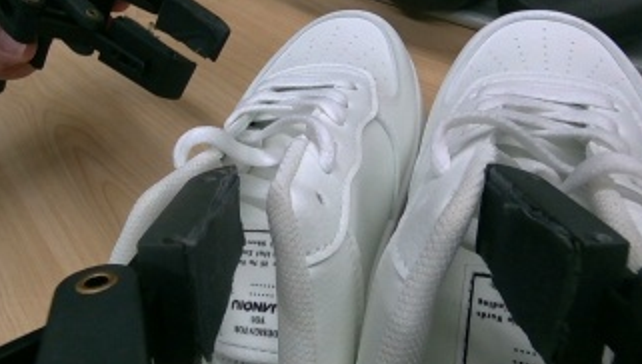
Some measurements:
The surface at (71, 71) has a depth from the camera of thirty-seven centimetres.
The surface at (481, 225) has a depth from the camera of ten centimetres.
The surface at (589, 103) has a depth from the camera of fifteen centimetres.
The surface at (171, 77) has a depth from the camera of twenty centimetres.
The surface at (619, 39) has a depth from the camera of twenty-three centimetres.
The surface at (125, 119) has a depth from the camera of thirty-two centimetres.
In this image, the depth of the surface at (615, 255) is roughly seven centimetres.
